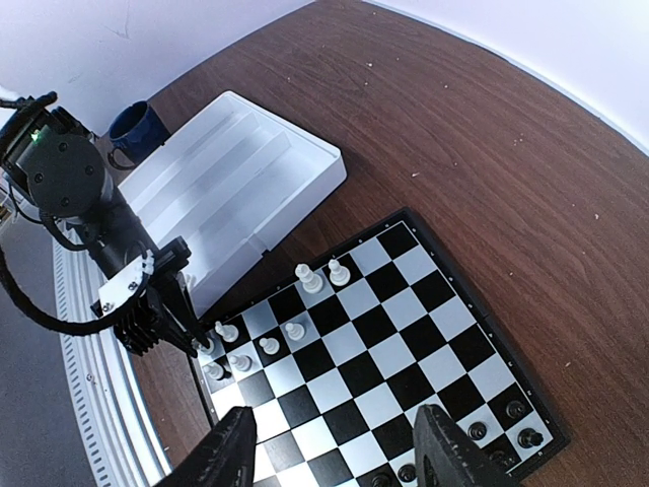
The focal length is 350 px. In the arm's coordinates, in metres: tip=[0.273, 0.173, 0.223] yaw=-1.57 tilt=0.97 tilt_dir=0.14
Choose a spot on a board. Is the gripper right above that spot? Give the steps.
Board: pixel (402, 339)
Spot straight below the gripper: (385, 425)
Gap right in the image ≈ 0.019 m
Gap up in the image ≈ 0.074 m
Image right, in the arm's axes = (cos(yaw), sin(yaw)) = (cos(-1.57), sin(-1.57)) = (0.001, -1.000)
Image up, in the arm's axes = (-sin(yaw), cos(yaw)) = (1.000, 0.001)
Move = gap right * image right + gap up * image up = 0.019 * (0.001, -1.000) + 0.074 * (1.000, 0.001) = (0.074, -0.019) m
Goal = tip + move = (0.273, 0.173) + (0.074, -0.019) = (0.347, 0.154) m
Distance to move = sqrt(0.074^2 + (-0.019)^2) = 0.076 m
Lined up (within 0.02 m)? 0.076 >= 0.02, so no
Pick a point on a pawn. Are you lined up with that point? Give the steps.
Pawn: pixel (341, 274)
Spot straight below the gripper: (385, 425)
Gap right in the image ≈ -0.032 m
Gap up in the image ≈ 0.140 m
Image right, in the arm's axes = (cos(yaw), sin(yaw)) = (cos(-1.57), sin(-1.57)) = (0.001, -1.000)
Image up, in the arm's axes = (-sin(yaw), cos(yaw)) = (1.000, 0.001)
Move = gap right * image right + gap up * image up = -0.032 * (0.001, -1.000) + 0.140 * (1.000, 0.001) = (0.140, 0.032) m
Goal = tip + move = (0.273, 0.173) + (0.140, 0.032) = (0.413, 0.205) m
Distance to move = sqrt(0.140^2 + 0.032^2) = 0.144 m
Lined up (within 0.02 m)? 0.144 >= 0.02, so no
